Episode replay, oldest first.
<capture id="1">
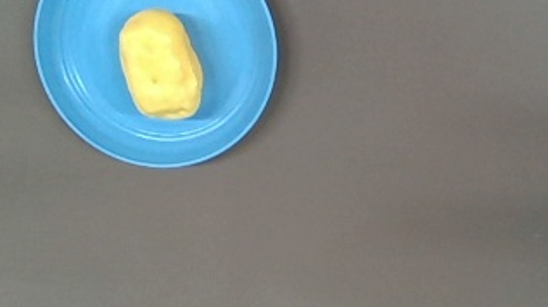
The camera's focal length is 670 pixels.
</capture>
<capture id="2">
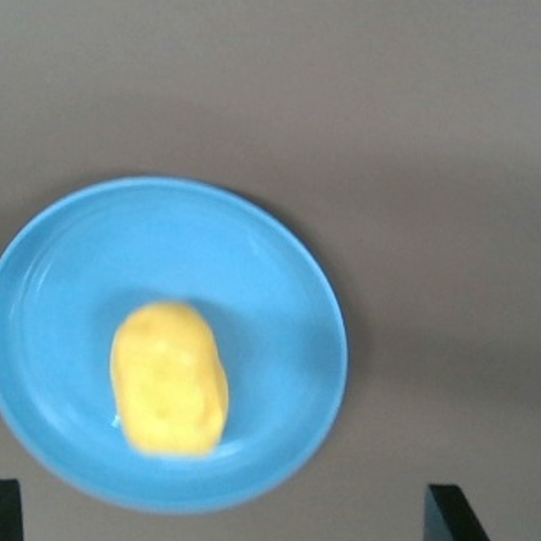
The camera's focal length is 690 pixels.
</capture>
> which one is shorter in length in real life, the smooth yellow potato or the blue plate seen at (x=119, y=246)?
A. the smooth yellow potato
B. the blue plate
A
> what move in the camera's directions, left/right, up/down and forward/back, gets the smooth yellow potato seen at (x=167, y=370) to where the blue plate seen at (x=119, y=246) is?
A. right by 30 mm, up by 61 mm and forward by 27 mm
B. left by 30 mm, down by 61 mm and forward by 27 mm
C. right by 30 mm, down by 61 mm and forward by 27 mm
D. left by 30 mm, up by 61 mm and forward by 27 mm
D
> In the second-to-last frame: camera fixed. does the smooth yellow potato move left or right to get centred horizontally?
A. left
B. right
B
